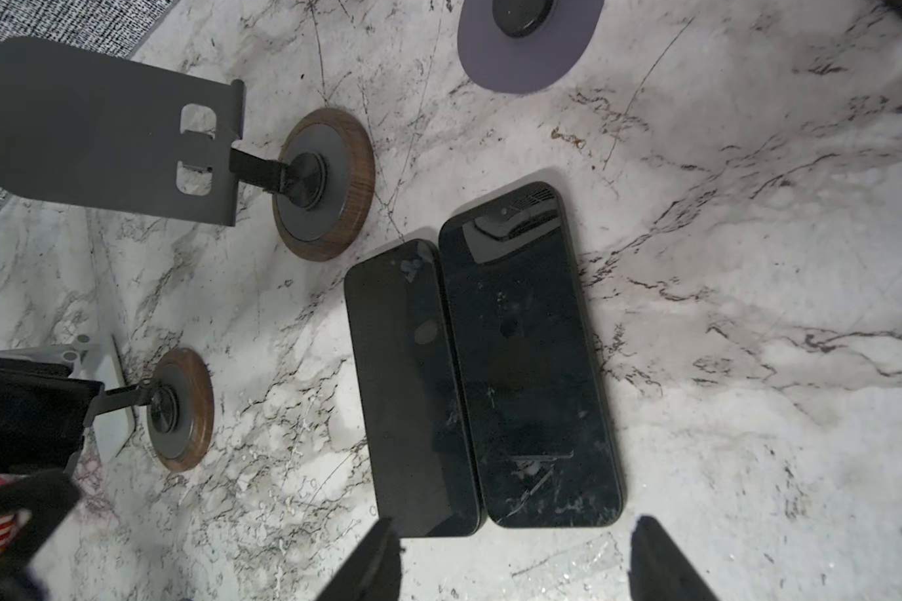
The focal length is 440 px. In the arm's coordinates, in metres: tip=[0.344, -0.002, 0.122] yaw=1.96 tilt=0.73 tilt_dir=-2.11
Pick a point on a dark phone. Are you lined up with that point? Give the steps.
Dark phone: pixel (545, 453)
Spot straight below the gripper: (626, 440)
Gap right in the picture: about -0.036 m
Gap up in the picture: about -0.007 m
Picture right, in the arm's axes = (cos(yaw), sin(yaw)) = (cos(1.96), sin(1.96)) = (-0.379, 0.925)
Picture up, in the arm's axes = (-sin(yaw), cos(yaw)) = (-0.925, -0.379)
Move = gap right * picture right + gap up * picture up = -0.036 * (-0.379, 0.925) + (-0.007) * (-0.925, -0.379) = (0.020, -0.031) m
Goal = tip + move = (0.344, -0.002) + (0.020, -0.031) = (0.364, -0.033) m
Distance to move = sqrt(0.020^2 + (-0.031)^2) = 0.037 m
Lined up (within 0.02 m)? 0.037 >= 0.02, so no
